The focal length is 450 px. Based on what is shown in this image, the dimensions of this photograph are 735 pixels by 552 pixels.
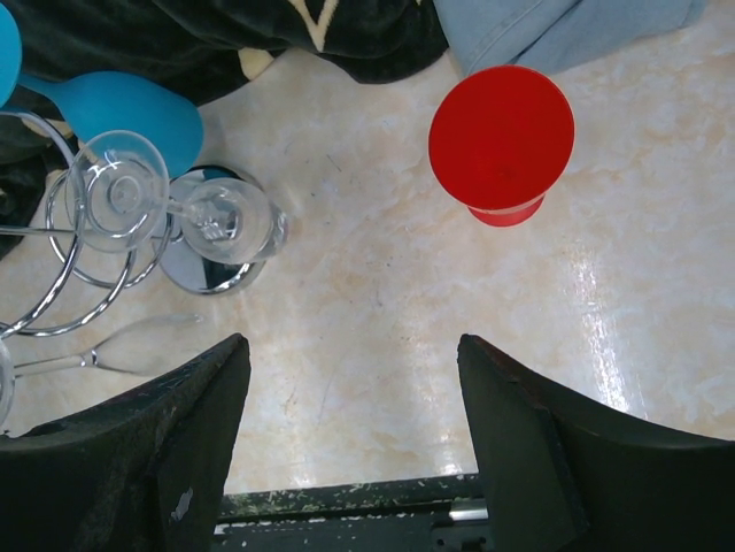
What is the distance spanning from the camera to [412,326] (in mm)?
447

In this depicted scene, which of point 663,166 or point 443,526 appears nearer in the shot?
point 663,166

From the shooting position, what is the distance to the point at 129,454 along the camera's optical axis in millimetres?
70

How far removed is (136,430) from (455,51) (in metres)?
0.416

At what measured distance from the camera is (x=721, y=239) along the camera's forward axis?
371mm

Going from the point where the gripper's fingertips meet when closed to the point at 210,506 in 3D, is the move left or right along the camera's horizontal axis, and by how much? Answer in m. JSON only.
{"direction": "left", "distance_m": 0.034}

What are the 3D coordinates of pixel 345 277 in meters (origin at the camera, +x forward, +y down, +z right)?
(0.465, -0.002, -0.023)

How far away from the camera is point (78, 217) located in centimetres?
25.2

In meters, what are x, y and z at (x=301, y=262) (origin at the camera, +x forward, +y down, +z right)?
(0.478, -0.018, -0.070)

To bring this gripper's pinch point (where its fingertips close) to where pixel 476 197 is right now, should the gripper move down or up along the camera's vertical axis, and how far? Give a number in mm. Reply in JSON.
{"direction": "up", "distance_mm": 68}

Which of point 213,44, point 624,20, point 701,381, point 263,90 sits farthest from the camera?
point 263,90

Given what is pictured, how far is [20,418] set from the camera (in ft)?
1.969

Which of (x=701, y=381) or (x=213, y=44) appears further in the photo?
(x=213, y=44)

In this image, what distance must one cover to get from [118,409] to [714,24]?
49.8 cm

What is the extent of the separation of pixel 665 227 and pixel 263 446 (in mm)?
452

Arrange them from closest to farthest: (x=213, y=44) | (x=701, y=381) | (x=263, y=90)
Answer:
1. (x=701, y=381)
2. (x=213, y=44)
3. (x=263, y=90)

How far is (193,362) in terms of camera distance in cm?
11.4

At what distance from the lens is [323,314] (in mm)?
473

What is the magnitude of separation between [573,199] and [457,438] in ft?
0.818

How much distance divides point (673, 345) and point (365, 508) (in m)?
0.334

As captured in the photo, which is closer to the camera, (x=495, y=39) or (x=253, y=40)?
(x=495, y=39)

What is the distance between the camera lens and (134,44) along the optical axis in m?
0.407

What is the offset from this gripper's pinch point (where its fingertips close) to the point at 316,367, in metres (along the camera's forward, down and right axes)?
(0.328, 0.072, -0.050)

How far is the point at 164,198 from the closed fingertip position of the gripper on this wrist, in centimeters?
16.0

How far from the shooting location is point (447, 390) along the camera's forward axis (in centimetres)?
43.9

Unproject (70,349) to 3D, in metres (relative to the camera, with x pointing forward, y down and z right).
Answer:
(0.572, 0.089, -0.381)

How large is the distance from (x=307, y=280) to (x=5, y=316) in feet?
1.468
